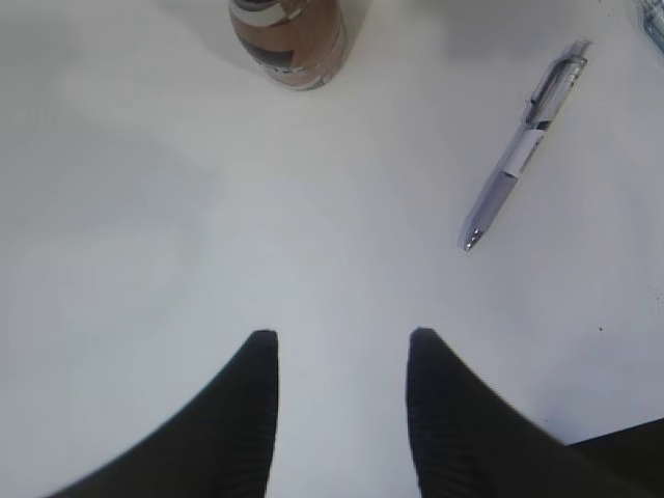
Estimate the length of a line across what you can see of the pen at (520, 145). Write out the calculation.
Physical size ≈ 14.5 cm
Edge pixels: (465, 241), (582, 40)
Size in pixels = √((582 − 465)² + (241 − 40)²) = 233 px
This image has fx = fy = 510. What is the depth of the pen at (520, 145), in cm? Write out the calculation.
Depth = focal length × physical size ÷ size in pixels = 510 × 14.5 ÷ 233 = 31.7 cm
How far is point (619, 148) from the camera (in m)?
0.33
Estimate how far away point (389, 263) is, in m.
0.35
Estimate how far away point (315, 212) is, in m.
0.35
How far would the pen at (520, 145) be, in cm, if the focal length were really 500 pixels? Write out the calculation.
Depth = focal length × physical size ÷ size in pixels = 500 × 14.5 ÷ 233 = 31.1 cm
